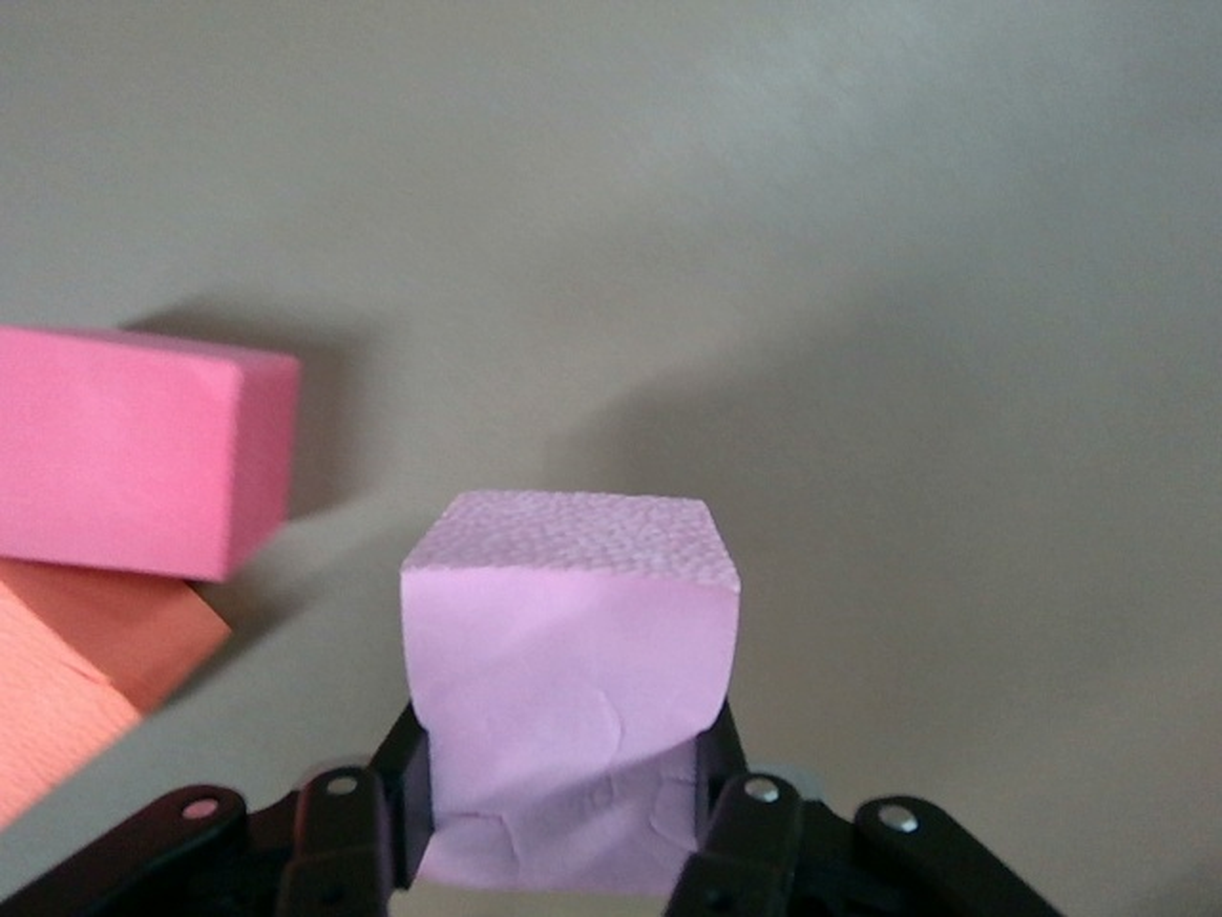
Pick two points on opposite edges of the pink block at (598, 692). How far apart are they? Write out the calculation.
Physical size ≈ 5.6 cm
Edges: (410, 685), (721, 697)
Apparent size = √((721 − 410)² + (697 − 685)²) = 311 px
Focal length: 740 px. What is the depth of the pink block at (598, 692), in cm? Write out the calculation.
Distance from the camera = focal length × physical size ÷ apparent size = 740 × 5.6 ÷ 311 = 13.3 cm
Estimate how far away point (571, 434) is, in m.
0.266
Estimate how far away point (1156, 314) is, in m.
0.289
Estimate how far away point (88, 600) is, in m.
0.215
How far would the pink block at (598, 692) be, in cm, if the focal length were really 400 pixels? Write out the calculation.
Distance from the camera = focal length × physical size ÷ apparent size = 400 × 5.6 ÷ 311 = 7.2 cm
